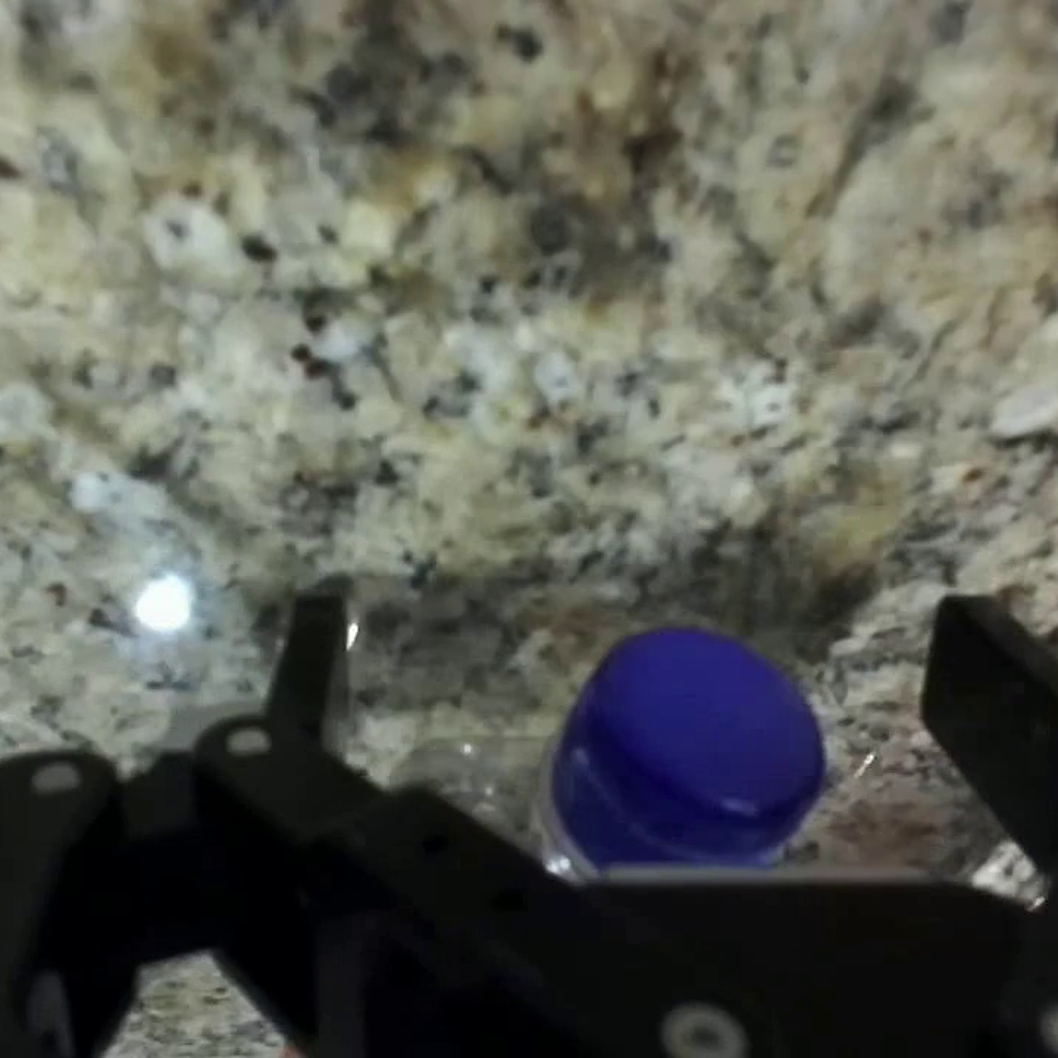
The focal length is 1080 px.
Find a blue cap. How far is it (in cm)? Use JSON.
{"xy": [688, 758], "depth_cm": 12.7}
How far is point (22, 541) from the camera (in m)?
0.15
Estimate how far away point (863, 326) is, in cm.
13.2
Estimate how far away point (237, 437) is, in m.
0.14
